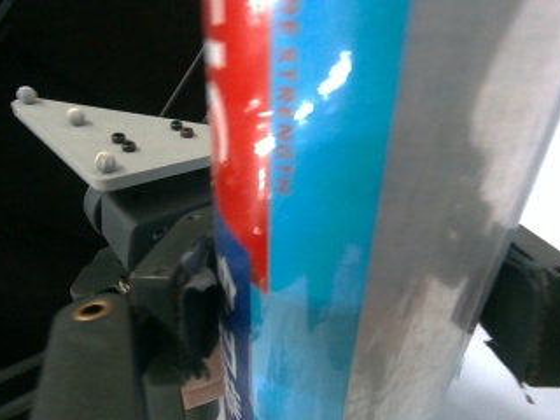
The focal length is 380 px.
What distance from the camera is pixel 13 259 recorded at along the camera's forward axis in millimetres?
889

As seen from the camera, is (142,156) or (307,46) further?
(142,156)

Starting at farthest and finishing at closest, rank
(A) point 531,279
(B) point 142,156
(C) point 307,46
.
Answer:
(B) point 142,156
(A) point 531,279
(C) point 307,46

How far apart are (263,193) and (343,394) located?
40 millimetres

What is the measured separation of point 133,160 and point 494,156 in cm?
12.2

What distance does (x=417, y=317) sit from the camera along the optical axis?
0.207 feet

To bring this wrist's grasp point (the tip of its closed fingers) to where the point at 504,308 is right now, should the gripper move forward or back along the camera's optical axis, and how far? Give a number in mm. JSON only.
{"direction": "back", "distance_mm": 35}

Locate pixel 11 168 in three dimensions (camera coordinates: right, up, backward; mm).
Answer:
(-560, 86, -837)

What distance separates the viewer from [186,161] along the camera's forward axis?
0.481 ft

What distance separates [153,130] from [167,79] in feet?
2.880

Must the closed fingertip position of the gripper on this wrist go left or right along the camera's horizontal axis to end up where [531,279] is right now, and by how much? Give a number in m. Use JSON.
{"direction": "right", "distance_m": 0.030}

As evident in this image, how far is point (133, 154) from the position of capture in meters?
0.143

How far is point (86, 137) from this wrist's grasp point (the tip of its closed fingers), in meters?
0.100

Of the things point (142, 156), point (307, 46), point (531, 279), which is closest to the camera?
point (307, 46)

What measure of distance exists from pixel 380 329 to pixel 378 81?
40mm

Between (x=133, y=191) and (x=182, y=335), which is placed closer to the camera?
(x=182, y=335)

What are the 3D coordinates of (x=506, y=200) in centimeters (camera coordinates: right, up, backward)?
(3.7, 0.2, -5.9)

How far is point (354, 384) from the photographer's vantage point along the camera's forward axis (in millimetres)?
67

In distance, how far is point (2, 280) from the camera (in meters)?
0.888

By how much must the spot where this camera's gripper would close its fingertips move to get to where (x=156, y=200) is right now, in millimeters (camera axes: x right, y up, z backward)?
(-64, 10, -38)

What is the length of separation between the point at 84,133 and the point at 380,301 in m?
0.132

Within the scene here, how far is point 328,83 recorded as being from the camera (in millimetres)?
48

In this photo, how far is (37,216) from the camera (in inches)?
34.92

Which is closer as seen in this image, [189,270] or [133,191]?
[189,270]

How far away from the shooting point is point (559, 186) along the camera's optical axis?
0.199 metres

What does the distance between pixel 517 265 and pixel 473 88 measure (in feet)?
0.143

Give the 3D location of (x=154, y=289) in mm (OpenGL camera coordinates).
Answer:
(-22, -14, -70)
